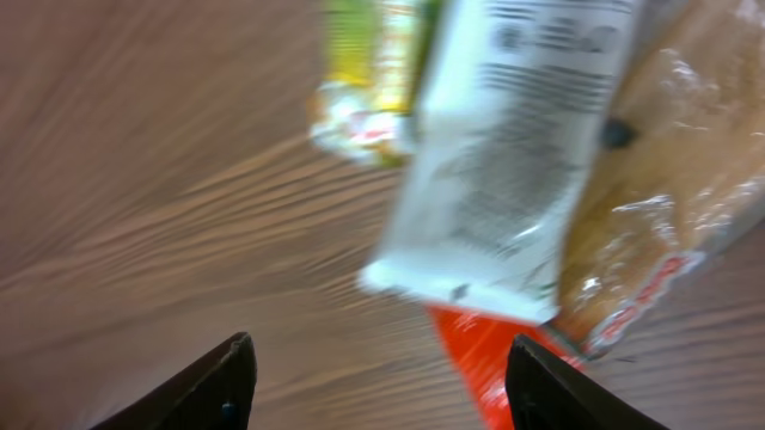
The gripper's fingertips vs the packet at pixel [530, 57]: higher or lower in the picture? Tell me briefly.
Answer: In the picture, the gripper's fingertips appear lower than the packet at pixel [530, 57].
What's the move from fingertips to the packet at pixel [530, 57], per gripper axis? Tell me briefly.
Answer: To get to the packet at pixel [530, 57]: 42 mm right, 66 mm up and 45 mm forward.
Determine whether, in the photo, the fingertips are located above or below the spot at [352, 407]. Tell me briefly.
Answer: In the photo, the fingertips are above the spot at [352, 407].
